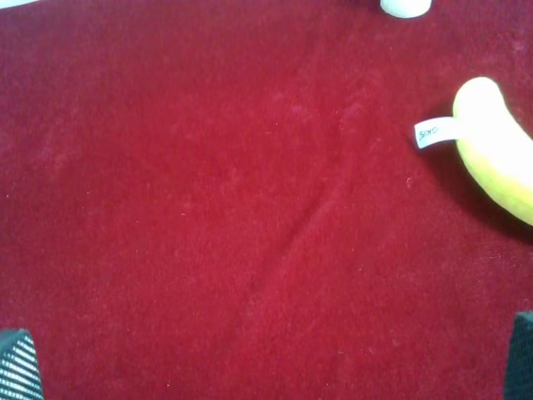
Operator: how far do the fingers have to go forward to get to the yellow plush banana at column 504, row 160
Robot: About 31.1 centimetres
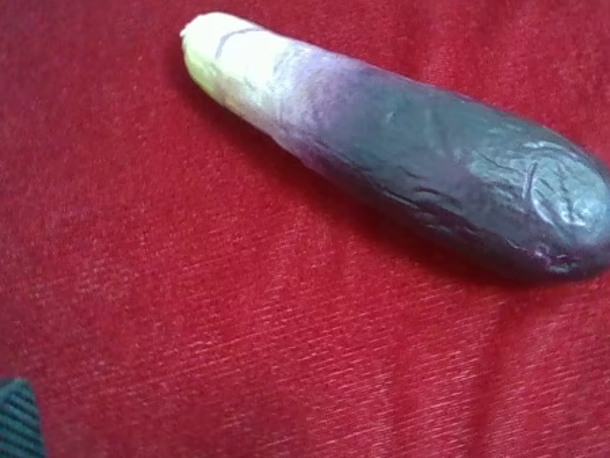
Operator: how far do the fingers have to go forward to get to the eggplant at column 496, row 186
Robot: About 10.7 centimetres
